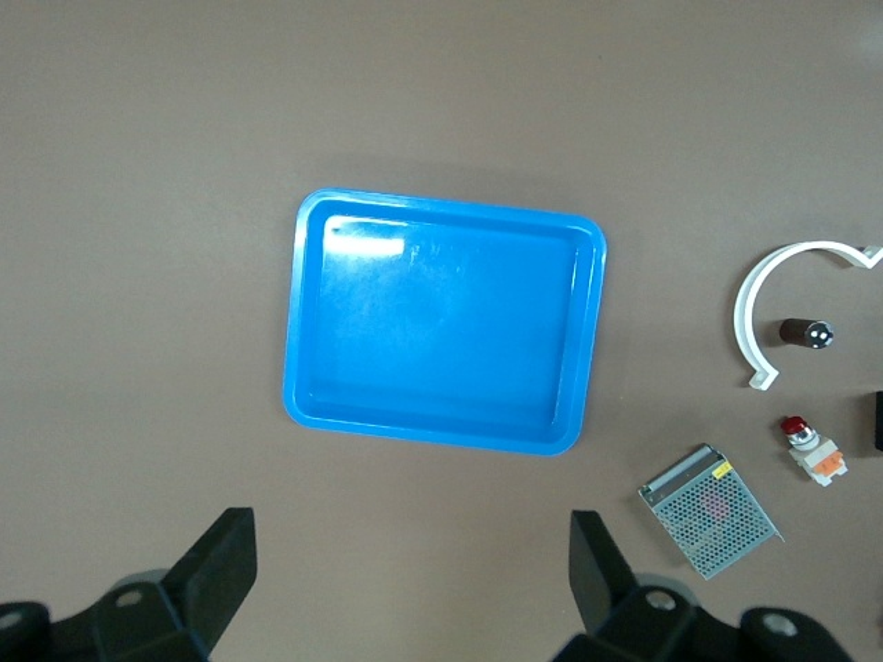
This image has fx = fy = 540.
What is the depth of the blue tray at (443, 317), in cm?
59.1
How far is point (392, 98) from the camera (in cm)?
58.4
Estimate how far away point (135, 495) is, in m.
0.637
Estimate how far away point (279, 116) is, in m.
0.588
